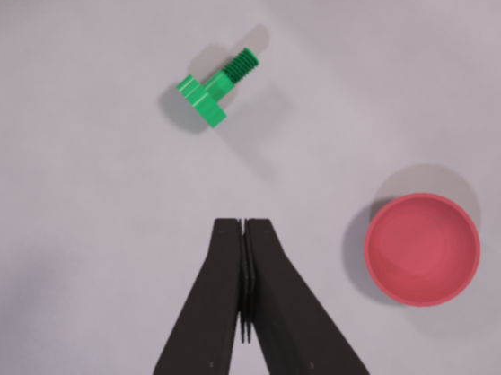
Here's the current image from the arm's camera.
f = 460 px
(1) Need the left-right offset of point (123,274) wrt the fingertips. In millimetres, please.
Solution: Close to 73 mm left.
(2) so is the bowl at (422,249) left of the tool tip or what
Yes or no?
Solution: No.
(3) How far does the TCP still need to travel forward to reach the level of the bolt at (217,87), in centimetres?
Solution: The bolt at (217,87) is 18.2 cm ahead.
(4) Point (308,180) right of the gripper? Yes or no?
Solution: Yes.
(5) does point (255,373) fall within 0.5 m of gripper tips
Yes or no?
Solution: Yes.
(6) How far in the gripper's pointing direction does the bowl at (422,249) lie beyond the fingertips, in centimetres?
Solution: Around 15.3 cm to go.
